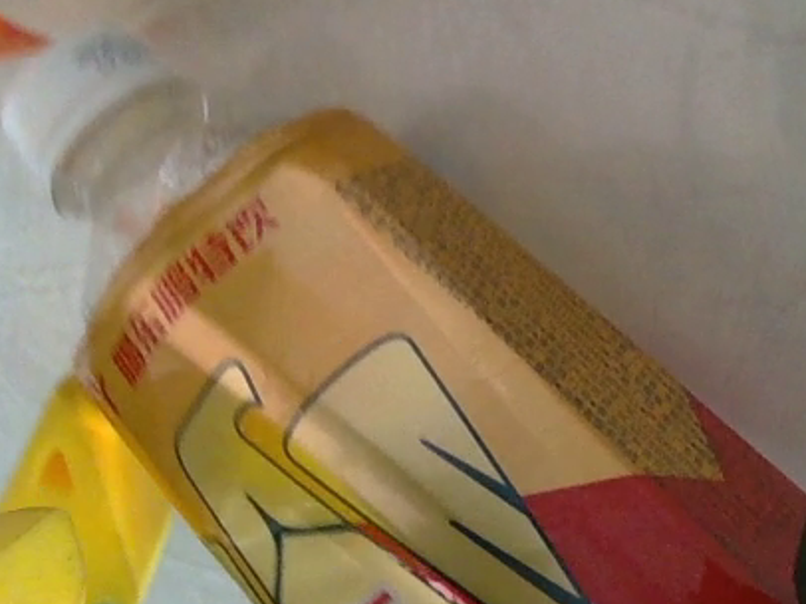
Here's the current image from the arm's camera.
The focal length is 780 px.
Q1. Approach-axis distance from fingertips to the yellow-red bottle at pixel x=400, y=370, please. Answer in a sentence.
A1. The approach depth from the fingertips to the yellow-red bottle at pixel x=400, y=370 is about 0.013 metres.

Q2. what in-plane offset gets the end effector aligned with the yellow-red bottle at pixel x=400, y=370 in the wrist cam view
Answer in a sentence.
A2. The alignment correction needed for the yellow-red bottle at pixel x=400, y=370 in the end effector's frame is 0.005 metres left and 0.016 metres up.

